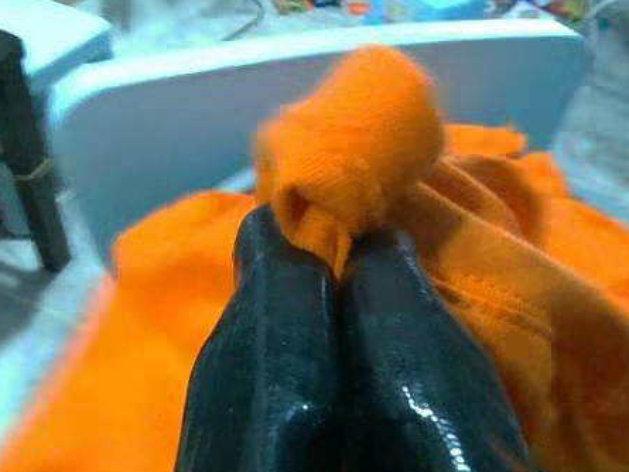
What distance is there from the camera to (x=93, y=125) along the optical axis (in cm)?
30.3

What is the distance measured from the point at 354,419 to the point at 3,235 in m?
1.067

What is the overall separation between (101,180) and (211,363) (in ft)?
0.937

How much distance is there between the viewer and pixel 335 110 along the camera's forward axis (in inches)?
3.14

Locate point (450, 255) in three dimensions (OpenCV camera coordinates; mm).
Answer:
(22, 3, 97)

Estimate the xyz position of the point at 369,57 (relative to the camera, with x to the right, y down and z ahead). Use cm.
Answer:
(0.8, -2.7, 8.5)

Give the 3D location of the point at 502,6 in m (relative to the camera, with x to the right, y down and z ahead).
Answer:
(0.589, -0.724, 1.790)

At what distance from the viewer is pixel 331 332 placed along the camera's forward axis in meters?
0.066

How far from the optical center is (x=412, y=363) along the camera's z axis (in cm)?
6.1

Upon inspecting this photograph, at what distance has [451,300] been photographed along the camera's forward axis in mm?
95

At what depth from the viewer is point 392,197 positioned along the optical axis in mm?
80

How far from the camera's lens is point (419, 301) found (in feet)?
0.218

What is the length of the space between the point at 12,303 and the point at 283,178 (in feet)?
3.143

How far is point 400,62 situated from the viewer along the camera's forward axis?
0.271 ft

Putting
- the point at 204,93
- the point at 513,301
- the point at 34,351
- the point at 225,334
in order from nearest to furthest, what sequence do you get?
the point at 225,334 < the point at 513,301 < the point at 204,93 < the point at 34,351

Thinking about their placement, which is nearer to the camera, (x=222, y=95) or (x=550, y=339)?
(x=550, y=339)

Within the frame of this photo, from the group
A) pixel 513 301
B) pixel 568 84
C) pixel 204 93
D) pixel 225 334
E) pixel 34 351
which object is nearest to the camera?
pixel 225 334

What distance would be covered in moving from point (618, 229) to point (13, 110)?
702mm

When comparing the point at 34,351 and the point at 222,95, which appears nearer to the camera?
the point at 222,95

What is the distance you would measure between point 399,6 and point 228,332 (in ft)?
5.211

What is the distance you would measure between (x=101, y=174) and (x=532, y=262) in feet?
0.911

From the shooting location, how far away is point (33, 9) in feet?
3.145
